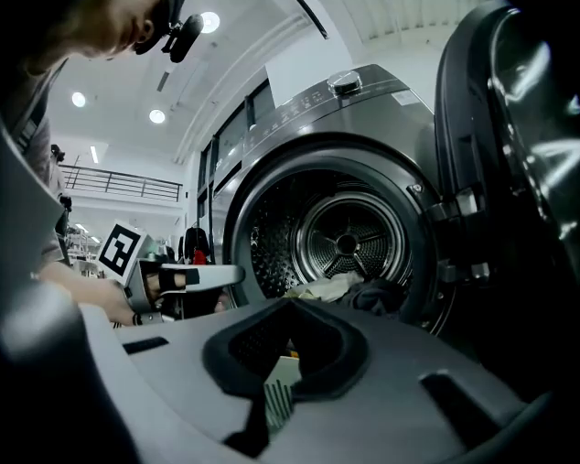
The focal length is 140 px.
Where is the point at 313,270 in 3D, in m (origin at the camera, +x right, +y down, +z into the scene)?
(0.123, 0.204, 0.712)

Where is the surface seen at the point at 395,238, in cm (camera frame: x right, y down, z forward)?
(44.4, 2.9, 49.8)

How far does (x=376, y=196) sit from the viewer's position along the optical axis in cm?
53.5

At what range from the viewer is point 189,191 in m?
3.57

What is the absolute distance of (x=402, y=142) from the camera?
0.447 ft

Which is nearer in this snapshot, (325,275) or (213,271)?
(213,271)

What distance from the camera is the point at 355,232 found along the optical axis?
0.61 metres

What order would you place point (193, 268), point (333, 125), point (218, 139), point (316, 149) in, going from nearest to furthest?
point (193, 268) → point (333, 125) → point (316, 149) → point (218, 139)

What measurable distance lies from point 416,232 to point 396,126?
0.15m

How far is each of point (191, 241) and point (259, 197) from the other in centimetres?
311.6

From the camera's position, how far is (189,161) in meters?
3.91

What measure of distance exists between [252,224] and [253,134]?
24.2 centimetres

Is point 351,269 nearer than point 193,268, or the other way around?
point 193,268

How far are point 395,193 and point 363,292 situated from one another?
22.2 centimetres

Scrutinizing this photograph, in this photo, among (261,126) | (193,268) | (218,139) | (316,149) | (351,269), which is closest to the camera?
(193,268)

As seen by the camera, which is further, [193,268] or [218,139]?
[218,139]

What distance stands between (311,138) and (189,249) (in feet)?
10.66

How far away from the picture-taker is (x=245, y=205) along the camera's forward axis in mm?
334

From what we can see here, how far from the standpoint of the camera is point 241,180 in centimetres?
31.2

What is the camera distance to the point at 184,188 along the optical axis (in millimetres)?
3909

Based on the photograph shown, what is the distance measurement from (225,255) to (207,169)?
15.168ft

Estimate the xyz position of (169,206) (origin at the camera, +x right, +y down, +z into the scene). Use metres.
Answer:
(-4.057, -0.847, 3.737)

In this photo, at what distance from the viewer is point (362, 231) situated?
1.953 ft
